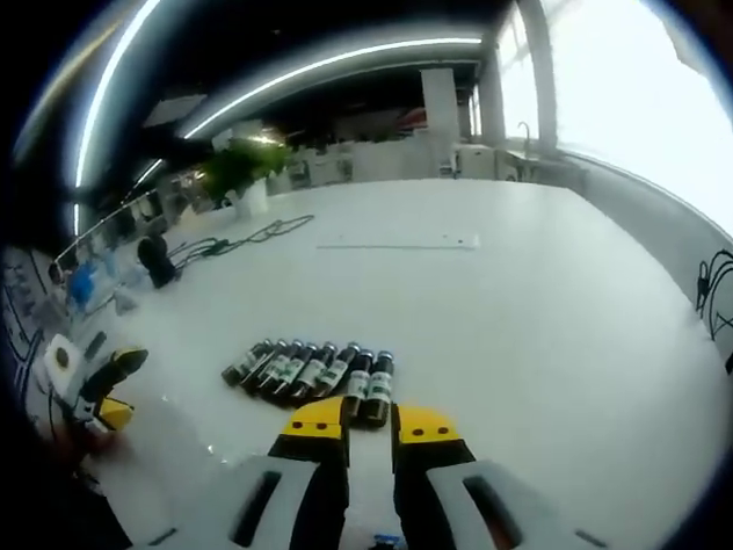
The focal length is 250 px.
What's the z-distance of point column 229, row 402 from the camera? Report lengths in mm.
~192mm.

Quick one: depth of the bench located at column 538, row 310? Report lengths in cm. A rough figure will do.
~23cm.

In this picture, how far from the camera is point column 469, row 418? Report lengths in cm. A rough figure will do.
~15cm.

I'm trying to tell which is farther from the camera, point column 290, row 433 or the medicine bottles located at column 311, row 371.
The medicine bottles located at column 311, row 371.

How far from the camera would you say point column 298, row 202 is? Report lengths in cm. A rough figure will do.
~88cm.

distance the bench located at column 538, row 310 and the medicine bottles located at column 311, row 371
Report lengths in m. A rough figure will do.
~0.25m.

